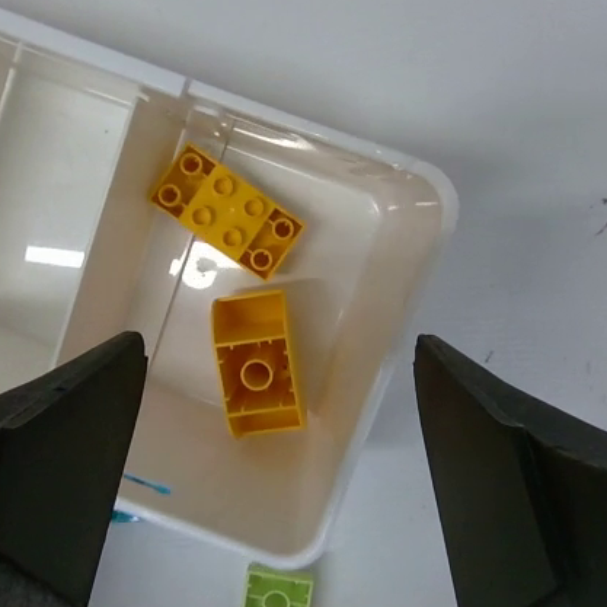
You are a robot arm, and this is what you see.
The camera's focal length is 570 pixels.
How far off is the green lego at 278,597 from the hand's fingertips?
17.9 centimeters

